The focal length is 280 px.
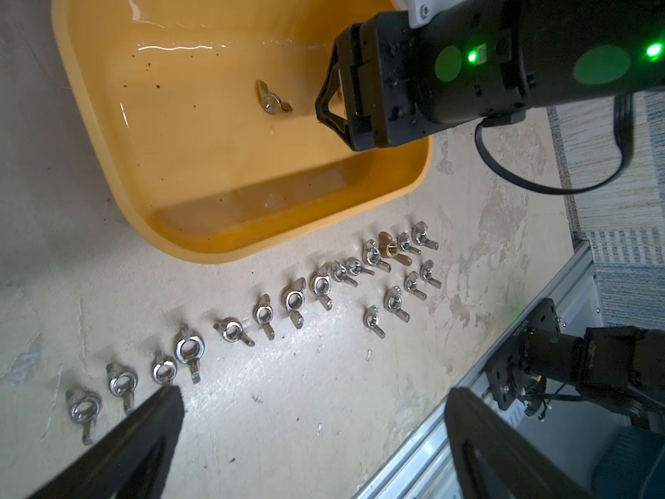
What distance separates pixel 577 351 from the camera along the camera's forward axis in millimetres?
390

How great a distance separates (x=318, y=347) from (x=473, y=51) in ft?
0.754

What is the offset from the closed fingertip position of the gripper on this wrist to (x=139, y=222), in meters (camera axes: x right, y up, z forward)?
(-0.093, 0.061, 0.040)

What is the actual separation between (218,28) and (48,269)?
7.68 inches

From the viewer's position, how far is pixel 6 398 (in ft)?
0.499

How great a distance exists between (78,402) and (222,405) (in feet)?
0.297

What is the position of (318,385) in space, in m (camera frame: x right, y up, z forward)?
(-0.014, -0.118, 0.262)

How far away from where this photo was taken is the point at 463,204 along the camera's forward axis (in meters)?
0.381

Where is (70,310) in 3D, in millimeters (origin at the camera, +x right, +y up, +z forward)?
(-166, -36, 168)

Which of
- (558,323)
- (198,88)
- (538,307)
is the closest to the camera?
(198,88)

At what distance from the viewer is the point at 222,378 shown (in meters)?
0.216

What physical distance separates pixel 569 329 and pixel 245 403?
0.591 m

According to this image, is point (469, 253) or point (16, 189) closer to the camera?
point (16, 189)

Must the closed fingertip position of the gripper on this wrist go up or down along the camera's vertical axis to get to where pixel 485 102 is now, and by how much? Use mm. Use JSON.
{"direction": "up", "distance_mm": 115}

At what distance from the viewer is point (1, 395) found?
0.496ft

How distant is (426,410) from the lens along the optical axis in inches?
13.38

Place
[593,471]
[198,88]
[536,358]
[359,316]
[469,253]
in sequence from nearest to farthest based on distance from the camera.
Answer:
[198,88], [359,316], [469,253], [536,358], [593,471]

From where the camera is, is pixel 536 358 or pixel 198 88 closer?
pixel 198 88

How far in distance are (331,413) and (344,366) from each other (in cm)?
4.2

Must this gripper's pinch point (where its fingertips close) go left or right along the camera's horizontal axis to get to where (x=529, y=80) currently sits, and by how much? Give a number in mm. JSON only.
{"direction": "right", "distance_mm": 89}

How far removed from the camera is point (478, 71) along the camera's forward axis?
0.133 m

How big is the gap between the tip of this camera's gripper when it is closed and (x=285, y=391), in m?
0.167

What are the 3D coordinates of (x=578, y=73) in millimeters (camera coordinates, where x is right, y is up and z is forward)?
(93, 63, 109)

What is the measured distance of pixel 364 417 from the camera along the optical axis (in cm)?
29.1

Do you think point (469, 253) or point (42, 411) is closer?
point (42, 411)

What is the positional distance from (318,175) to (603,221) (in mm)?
620

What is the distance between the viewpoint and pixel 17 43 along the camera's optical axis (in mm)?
154
